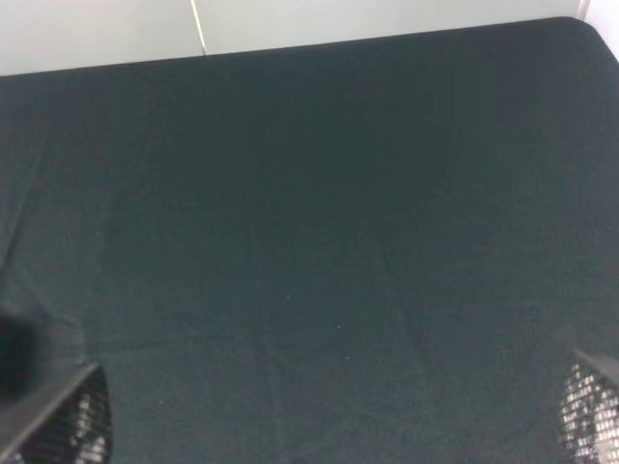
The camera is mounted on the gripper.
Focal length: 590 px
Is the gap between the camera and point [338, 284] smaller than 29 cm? No.
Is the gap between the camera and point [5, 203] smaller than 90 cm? Yes.
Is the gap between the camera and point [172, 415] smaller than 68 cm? Yes.
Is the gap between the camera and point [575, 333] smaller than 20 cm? No.
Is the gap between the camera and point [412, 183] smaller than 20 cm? No.
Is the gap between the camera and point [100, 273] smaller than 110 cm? Yes.
